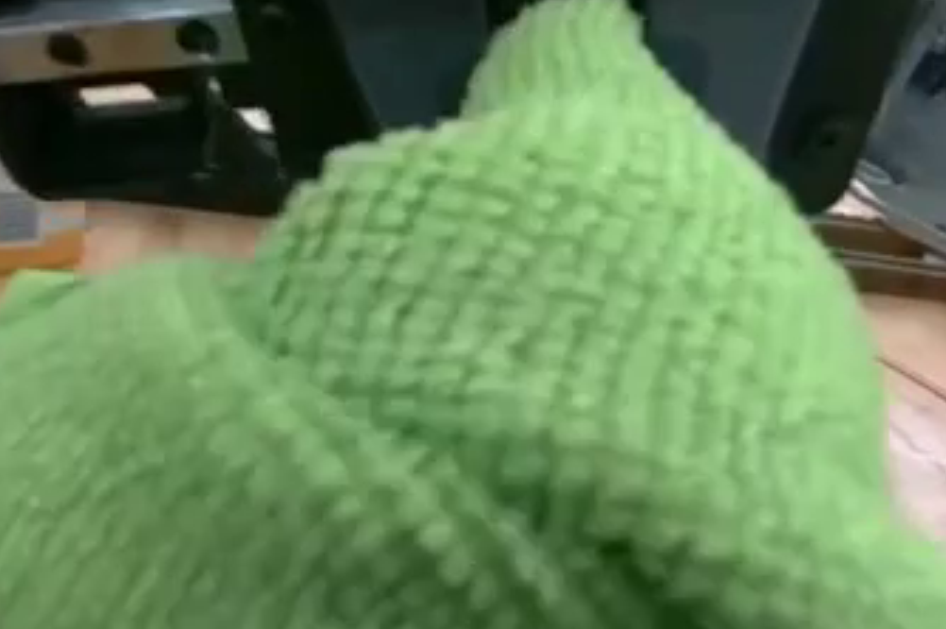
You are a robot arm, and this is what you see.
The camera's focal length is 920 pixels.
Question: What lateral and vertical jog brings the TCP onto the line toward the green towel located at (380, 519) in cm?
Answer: left: 0.9, then up: 3.1

